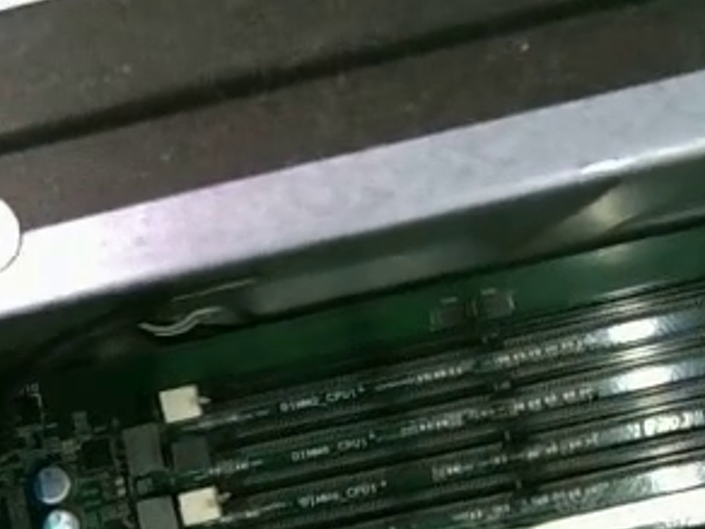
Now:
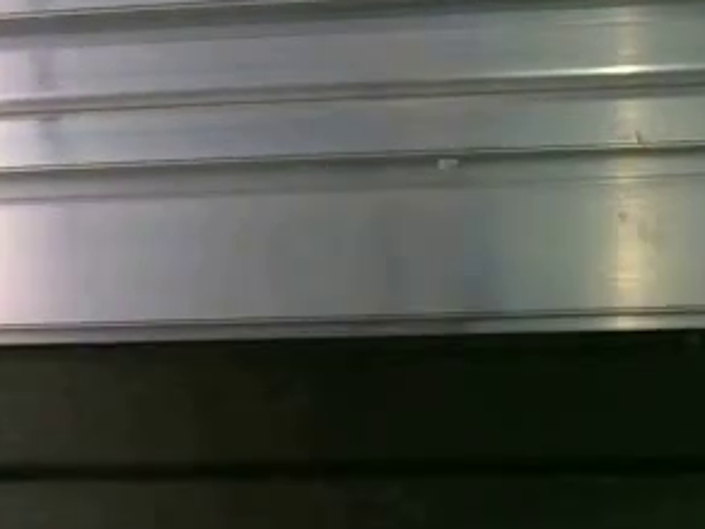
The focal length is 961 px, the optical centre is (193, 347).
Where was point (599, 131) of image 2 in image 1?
out of view
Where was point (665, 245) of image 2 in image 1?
hidden
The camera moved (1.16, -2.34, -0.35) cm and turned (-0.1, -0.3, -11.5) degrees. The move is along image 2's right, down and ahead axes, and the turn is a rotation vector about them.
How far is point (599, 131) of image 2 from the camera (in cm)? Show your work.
In image 1: out of view, so can't triangulate
Depth by eye: about 23.8 cm
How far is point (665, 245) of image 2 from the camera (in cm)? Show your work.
In image 1: hidden, so can't triangulate
Depth by eye: about 23.8 cm
